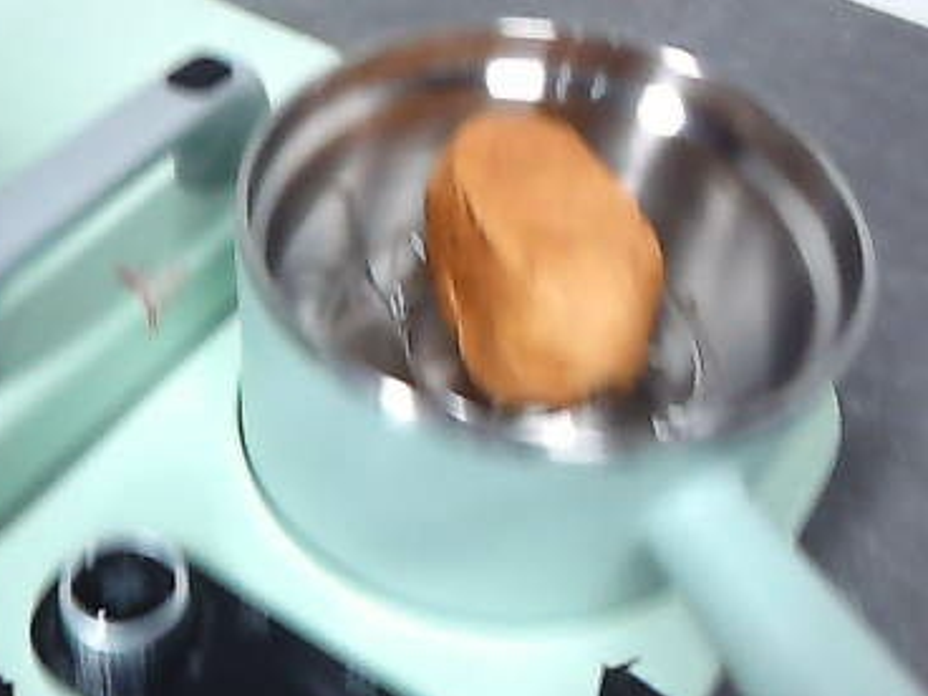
the orange-brown potato near column 545, row 263 width ... 6.0 cm.
range to the orange-brown potato near column 545, row 263 ... 28.4 cm.
